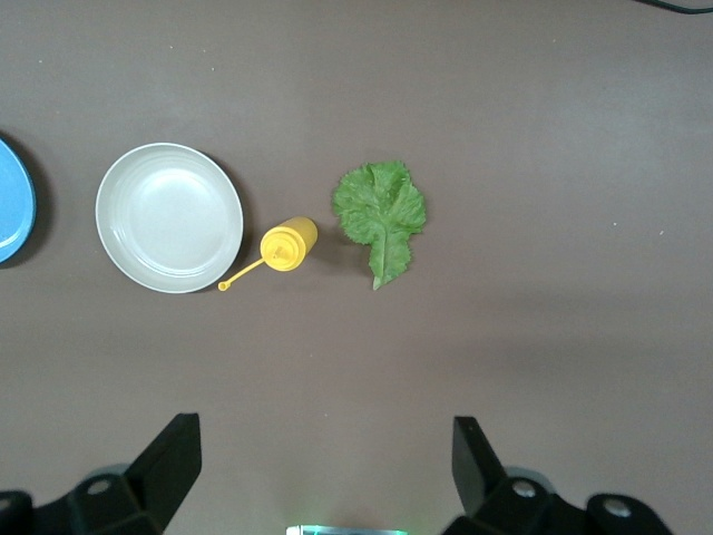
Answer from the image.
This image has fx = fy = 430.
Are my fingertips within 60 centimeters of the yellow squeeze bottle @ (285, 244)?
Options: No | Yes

Yes

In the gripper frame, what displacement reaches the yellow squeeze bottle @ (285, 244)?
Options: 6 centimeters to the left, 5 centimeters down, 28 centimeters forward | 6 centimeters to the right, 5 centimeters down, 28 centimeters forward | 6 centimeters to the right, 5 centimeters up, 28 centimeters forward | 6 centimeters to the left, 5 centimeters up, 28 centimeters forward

6 centimeters to the left, 5 centimeters up, 28 centimeters forward

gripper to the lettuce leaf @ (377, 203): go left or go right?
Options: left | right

right

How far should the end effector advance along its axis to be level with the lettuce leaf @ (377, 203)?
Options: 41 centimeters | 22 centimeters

41 centimeters

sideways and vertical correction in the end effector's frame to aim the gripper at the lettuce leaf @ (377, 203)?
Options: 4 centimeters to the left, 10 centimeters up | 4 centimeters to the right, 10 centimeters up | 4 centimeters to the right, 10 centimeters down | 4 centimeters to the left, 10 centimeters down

4 centimeters to the right, 10 centimeters up

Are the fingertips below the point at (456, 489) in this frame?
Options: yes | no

no

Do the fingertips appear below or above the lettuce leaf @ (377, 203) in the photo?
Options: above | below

below

